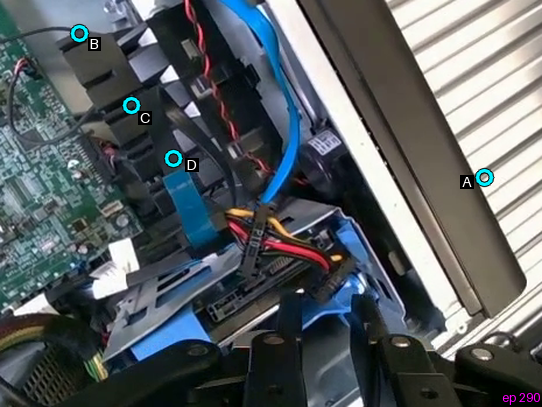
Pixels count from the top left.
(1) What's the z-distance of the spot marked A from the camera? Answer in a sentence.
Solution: I'd say 39.4 cm.
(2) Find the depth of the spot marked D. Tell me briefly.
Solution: Depth: 14.6 cm.
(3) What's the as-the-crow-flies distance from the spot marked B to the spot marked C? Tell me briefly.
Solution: Around 4.2 cm.
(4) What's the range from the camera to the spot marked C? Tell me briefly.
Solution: Roughly 23.5 cm.
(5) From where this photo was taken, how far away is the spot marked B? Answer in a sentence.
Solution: The camera is 22.5 cm from the spot marked B.
